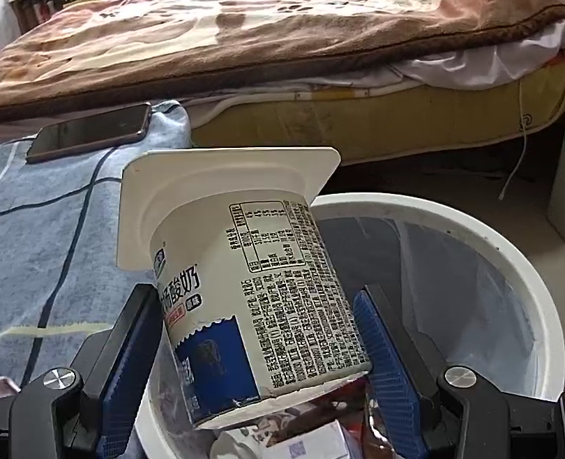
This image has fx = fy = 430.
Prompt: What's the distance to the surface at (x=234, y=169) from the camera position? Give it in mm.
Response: around 118 millimetres

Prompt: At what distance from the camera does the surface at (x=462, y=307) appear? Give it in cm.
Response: around 28.4 centimetres

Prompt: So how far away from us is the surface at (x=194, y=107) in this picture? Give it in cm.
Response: around 76.8 centimetres

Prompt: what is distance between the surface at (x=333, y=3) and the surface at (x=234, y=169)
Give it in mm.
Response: around 1182 millimetres

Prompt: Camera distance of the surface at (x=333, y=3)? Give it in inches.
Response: around 43.6 inches

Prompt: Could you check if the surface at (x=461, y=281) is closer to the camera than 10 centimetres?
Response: no

